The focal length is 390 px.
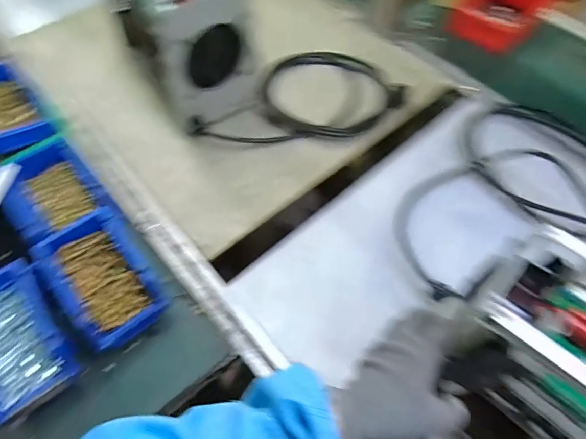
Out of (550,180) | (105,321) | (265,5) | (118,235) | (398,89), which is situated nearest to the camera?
(105,321)

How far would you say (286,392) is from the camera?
30.1cm

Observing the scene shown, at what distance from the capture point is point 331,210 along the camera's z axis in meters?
0.631

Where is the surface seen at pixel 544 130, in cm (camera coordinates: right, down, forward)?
(44.3, -15.8, 74.4)

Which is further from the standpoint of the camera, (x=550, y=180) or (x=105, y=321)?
(x=550, y=180)

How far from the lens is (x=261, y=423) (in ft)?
0.982

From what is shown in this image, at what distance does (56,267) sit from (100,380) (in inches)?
6.08

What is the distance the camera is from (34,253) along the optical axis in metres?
0.479

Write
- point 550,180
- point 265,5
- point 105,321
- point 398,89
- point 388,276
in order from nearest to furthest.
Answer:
point 105,321 → point 388,276 → point 550,180 → point 398,89 → point 265,5

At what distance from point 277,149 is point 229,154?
3.34 inches

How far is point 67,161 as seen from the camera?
0.581 meters

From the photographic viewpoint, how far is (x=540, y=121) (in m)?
0.760

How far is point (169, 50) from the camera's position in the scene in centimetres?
56.0

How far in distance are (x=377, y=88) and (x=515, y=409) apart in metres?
0.573

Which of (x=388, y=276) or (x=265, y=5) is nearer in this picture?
(x=388, y=276)

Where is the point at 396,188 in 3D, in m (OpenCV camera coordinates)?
(0.167, -0.052, 0.666)

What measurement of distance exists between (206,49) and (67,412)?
1.720 feet

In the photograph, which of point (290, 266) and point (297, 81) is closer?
point (290, 266)

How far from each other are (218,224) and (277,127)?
0.789 feet

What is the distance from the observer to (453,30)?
0.896 meters

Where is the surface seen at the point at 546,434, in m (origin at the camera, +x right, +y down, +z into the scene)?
(0.245, 0.210, 0.408)

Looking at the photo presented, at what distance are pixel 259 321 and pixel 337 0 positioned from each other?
2.683 ft

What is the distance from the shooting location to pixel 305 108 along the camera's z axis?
30.17 inches
